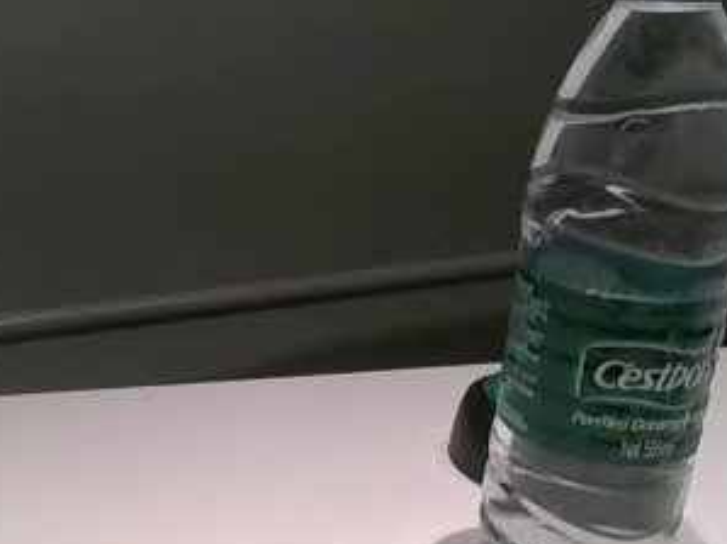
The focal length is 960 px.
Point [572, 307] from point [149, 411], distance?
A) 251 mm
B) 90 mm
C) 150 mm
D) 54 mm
A
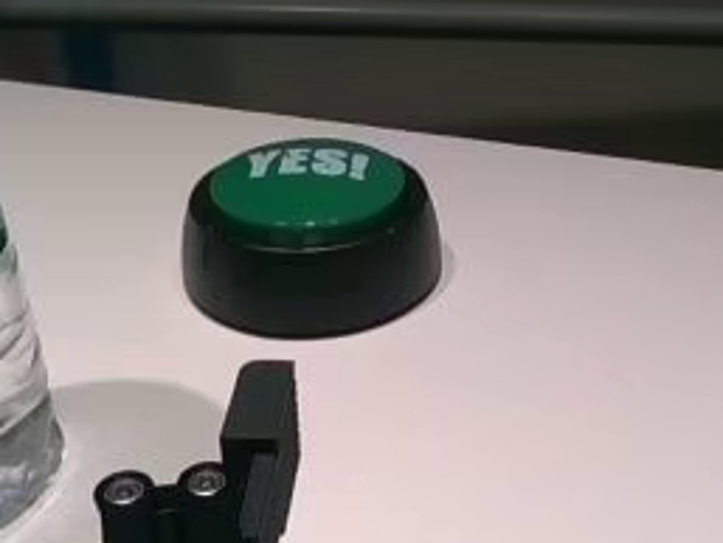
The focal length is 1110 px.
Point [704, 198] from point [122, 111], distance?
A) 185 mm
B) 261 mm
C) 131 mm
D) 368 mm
B
